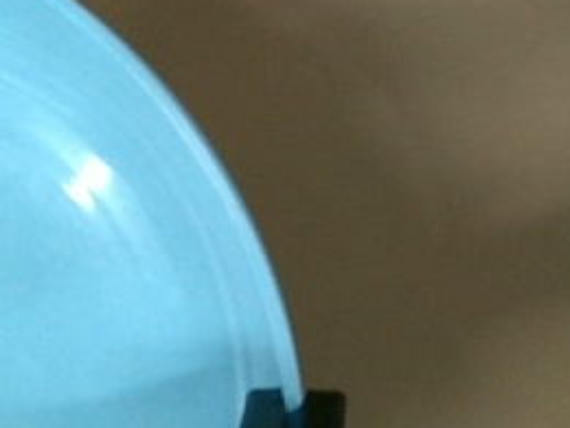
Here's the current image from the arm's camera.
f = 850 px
What is the depth value of pixel 172,176, in centimetres? Digits only.
Answer:
16
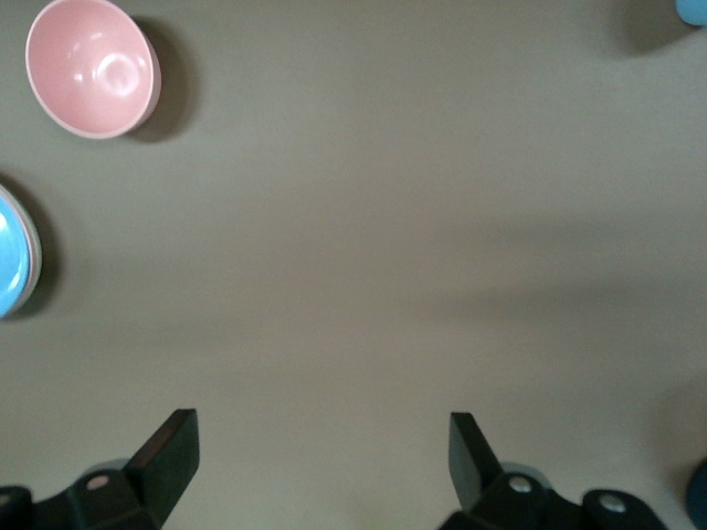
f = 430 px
What is the depth value of pixel 355,105, in centimetres? Digits only.
Answer:
48
